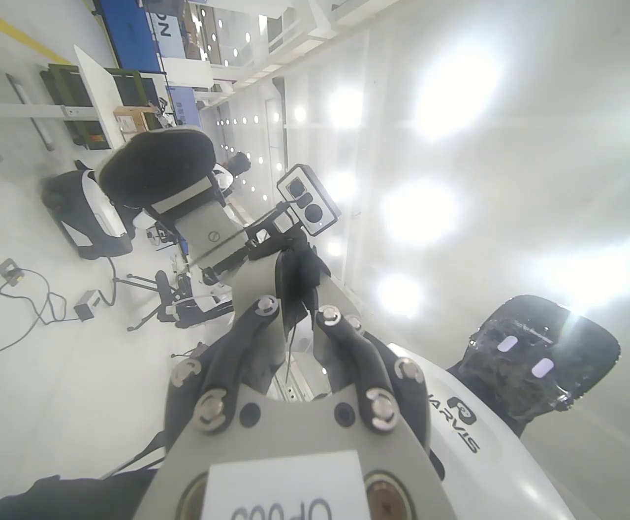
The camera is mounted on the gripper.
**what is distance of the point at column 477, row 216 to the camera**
283.2cm

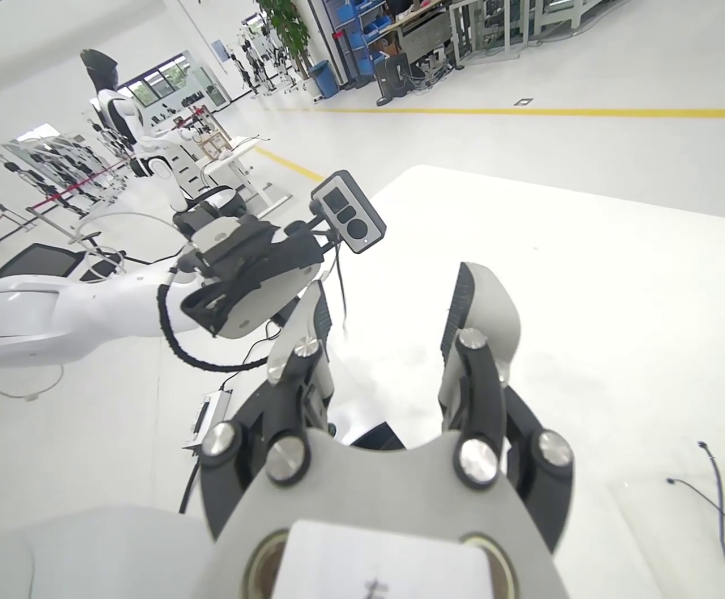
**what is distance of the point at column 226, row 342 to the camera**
164.7cm

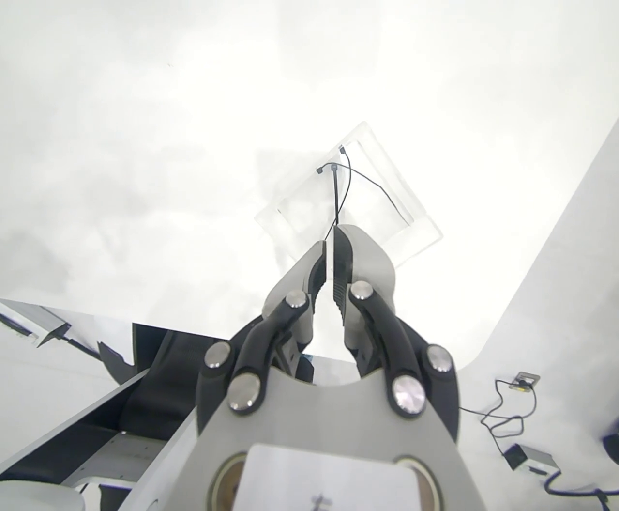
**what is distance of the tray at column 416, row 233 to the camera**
18.5cm

